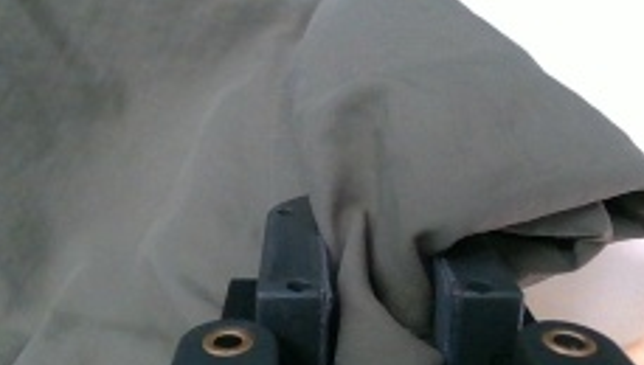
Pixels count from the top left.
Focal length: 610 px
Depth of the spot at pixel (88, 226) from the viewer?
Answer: 17.0 cm
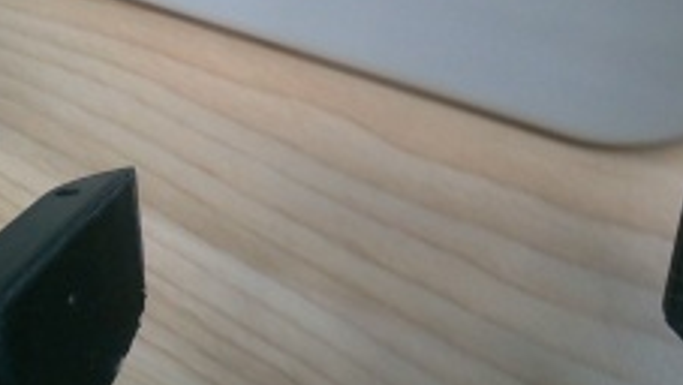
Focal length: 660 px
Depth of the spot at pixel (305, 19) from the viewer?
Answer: 15.3 cm
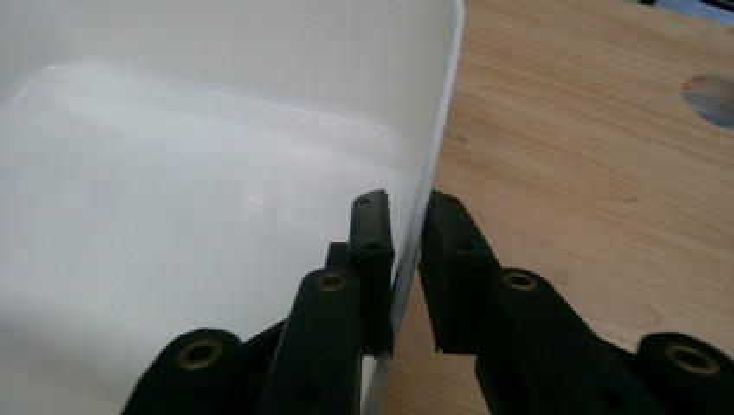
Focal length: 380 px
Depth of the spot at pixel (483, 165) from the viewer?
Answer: 21.7 cm
